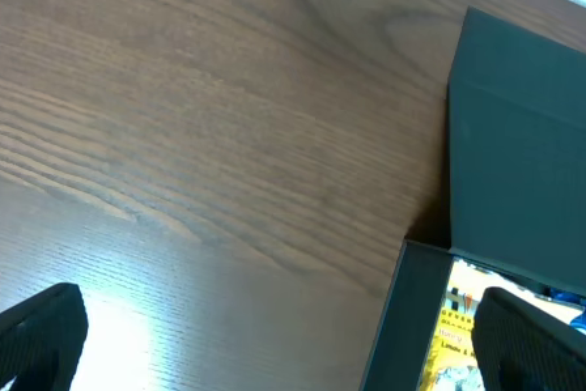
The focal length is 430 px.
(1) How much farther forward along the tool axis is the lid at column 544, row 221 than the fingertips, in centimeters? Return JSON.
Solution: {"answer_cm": 23.3}
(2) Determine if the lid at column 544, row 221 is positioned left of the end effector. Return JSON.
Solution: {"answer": false}
